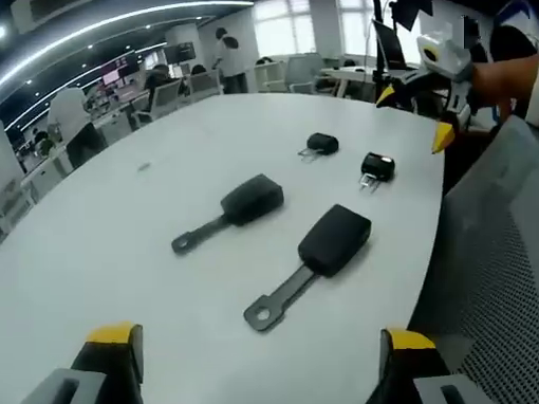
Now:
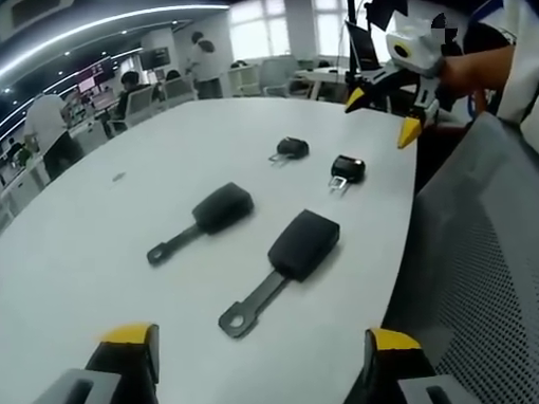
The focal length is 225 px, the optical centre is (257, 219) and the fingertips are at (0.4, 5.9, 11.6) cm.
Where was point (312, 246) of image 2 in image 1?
[343, 242]
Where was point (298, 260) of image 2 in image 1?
[328, 255]
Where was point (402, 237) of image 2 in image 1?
[431, 237]
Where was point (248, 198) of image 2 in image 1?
[279, 190]
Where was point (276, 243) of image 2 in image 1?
[306, 237]
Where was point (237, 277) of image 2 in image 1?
[263, 271]
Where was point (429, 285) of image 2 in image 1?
[455, 287]
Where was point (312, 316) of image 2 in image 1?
[340, 313]
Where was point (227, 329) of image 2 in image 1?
[253, 322]
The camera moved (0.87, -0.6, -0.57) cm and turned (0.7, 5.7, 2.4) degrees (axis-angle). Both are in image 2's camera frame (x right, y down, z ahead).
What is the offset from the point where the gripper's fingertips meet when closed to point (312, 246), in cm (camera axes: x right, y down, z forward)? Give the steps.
Match in image 1: (343, 242)
Lens distortion: small
Corrected for the turn = (343, 242) rotated by (-0.7, -5.7, -2.4) degrees = (319, 241)
Shift in x = 319 - 312 = 7 px, too small to triangulate
Depth: about 22.4 cm
Right of the camera = (x - centre x) * depth / focal length = (312 - 257) * 22.4 / 225 = 5.5 cm
Down from the camera = (y - centre y) * depth / focal length = (246 - 219) * 22.4 / 225 = 2.7 cm
Offset = (right, down, depth) - fingertips = (5.5, 2.7, 22.4) - (0.4, 5.9, 11.6) = (5.1, -3.2, 10.8) cm
Between the fingers? no
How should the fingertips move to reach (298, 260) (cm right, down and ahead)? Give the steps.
Match in image 1: (328, 255)
Lens distortion: small
Corrected for the turn = (328, 255) rotated by (-0.7, -5.7, -2.4) degrees = (306, 254)
Shift in x = 306 - 298 = 8 px, too small to triangulate
Depth: about 21.6 cm
Right of the camera: about 4.0 cm
Down from the camera: about 4.1 cm
Offset = (right, down, depth) - fingertips = (4.0, 4.1, 21.6) - (0.4, 5.9, 11.6) = (3.6, -1.8, 10.0) cm
Between the fingers? no
